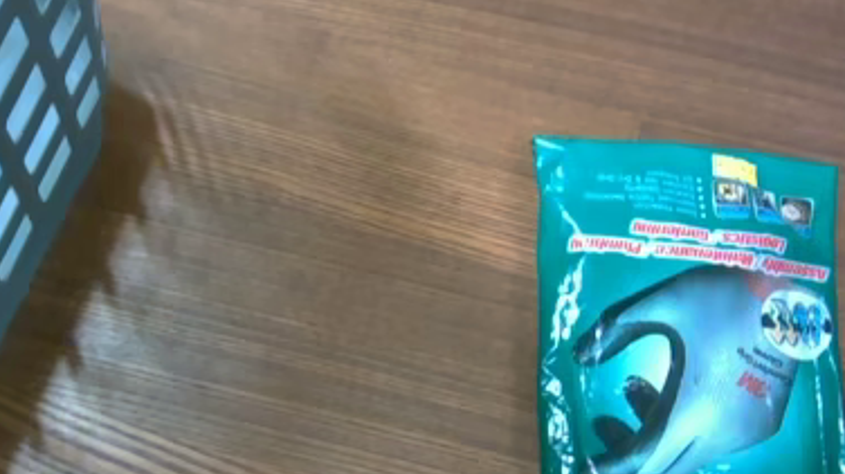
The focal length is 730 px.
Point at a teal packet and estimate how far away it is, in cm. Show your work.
Pixel: (693, 407)
Edge pixels: (542, 430), (844, 427)
Span in the image = sqrt((844 - 542)**2 + (430 - 427)**2) = 302 px
Real span ~ 12.4 cm
Distance from the camera = focal length * real span / span in the image = 730 * 12.4 / 302 = 30.0 cm
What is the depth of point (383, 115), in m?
0.36
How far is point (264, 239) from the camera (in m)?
0.34
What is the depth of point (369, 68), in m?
0.37
